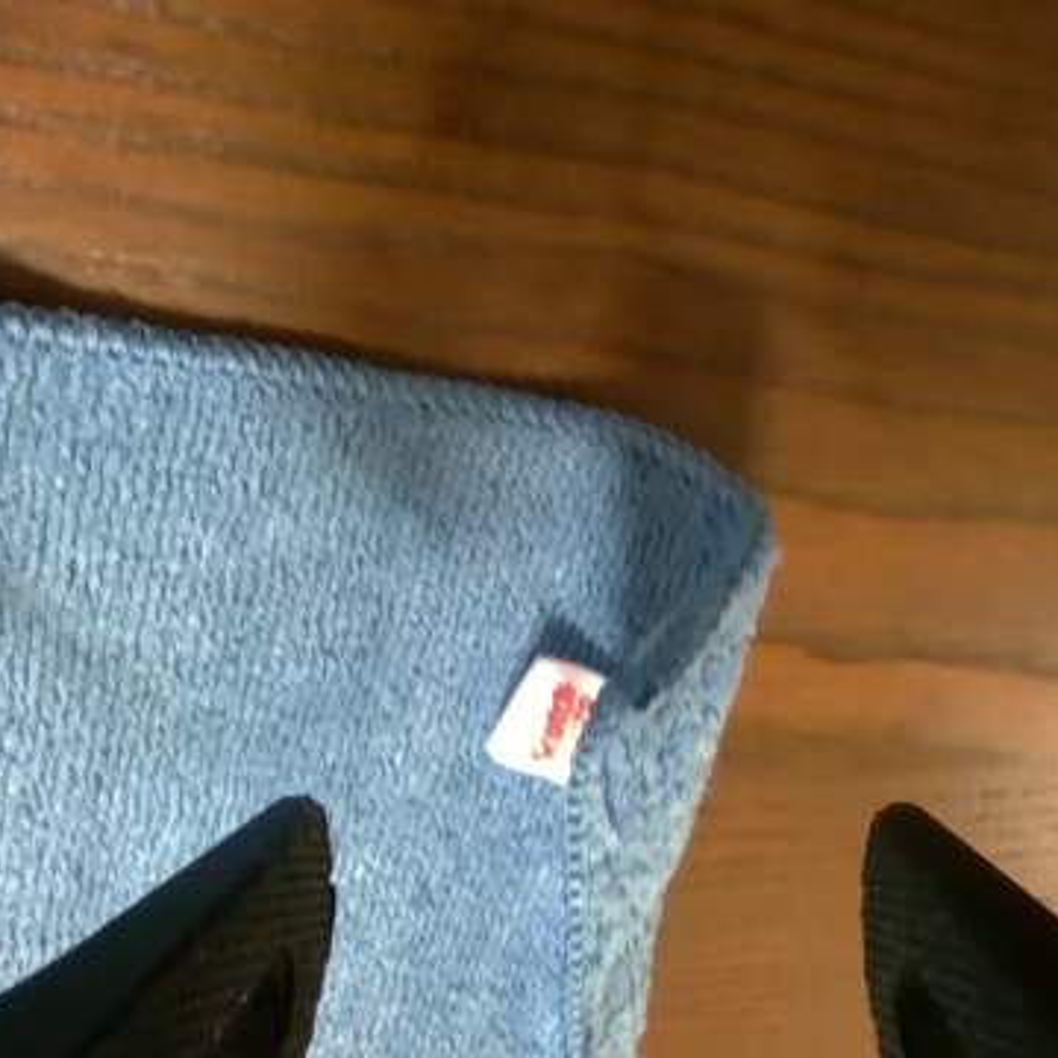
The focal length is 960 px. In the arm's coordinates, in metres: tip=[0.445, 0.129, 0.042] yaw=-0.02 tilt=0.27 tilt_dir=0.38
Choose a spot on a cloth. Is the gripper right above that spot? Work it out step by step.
Cloth: at (104, 530)
Where the gripper would land: (506, 655)
Gap right in the picture ≈ -0.051 m
Gap up in the picture ≈ 0.024 m
Picture right, in the arm's axes = (cos(yaw), sin(yaw)) = (cos(-0.02), sin(-0.02)) = (1.000, -0.020)
Picture up, in the arm's axes = (-sin(yaw), cos(yaw)) = (0.020, 1.000)
Move = gap right × picture right + gap up × picture up = -0.051 × (1.000, -0.020) + 0.024 × (0.020, 1.000) = (-0.051, 0.025) m
Goal = tip + move = (0.445, 0.129) + (-0.051, 0.025) = (0.394, 0.154) m
Distance to move = √((-0.051)² + 0.025²) = 0.057 m
Lined up (within 0.02 m)? 0.057 ≥ 0.02, so no
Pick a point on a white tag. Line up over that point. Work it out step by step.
White tag: at (548, 715)
Where the gripper would land: (506, 655)
Gap right in the picture ≈ 0.006 m
Gap up in the picture ≈ -0.010 m
Picture right, in the arm's axes = (cos(yaw), sin(yaw)) = (cos(-0.02), sin(-0.02)) = (1.000, -0.020)
Picture up, in the arm's axes = (-sin(yaw), cos(yaw)) = (0.020, 1.000)
Move = gap right × picture right + gap up × picture up = 0.006 × (1.000, -0.020) + (-0.010) × (0.020, 1.000) = (0.006, -0.010) m
Goal = tip + move = (0.445, 0.129) + (0.006, -0.010) = (0.451, 0.119) m
Distance to move = √(0.006² + (-0.010)²) = 0.012 m
Lined up before the move (within 0.02 m)? 0.012 < 0.02, so yes
